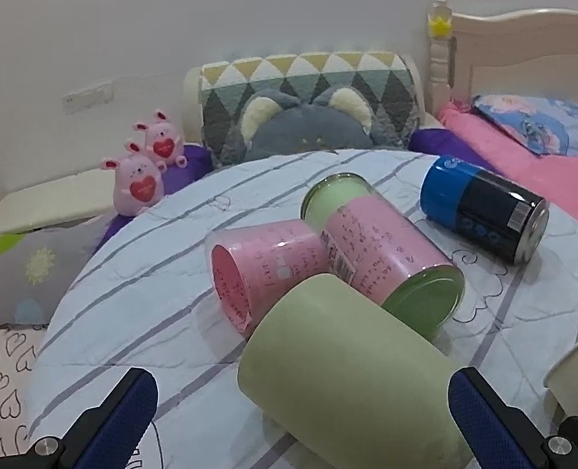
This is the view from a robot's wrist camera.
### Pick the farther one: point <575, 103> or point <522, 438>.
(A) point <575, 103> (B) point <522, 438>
A

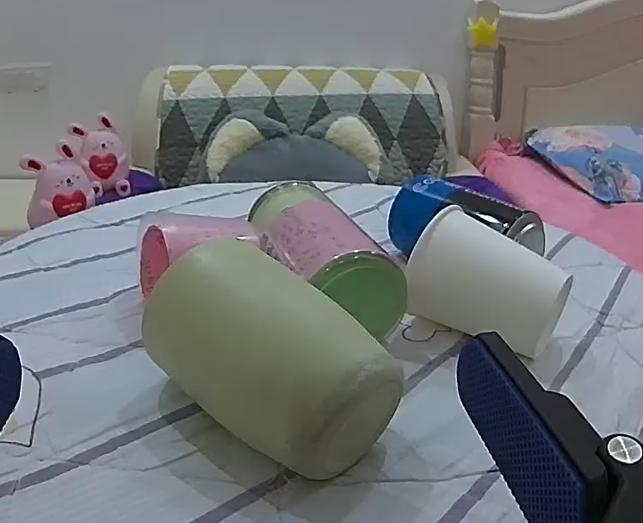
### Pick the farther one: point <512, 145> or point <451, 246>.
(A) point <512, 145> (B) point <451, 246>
A

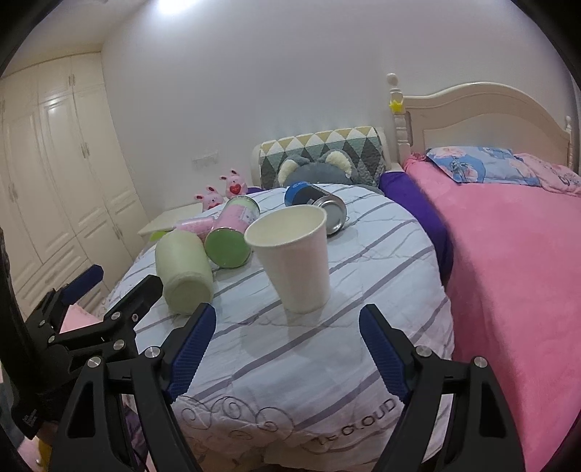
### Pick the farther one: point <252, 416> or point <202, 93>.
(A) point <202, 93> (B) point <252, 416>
A

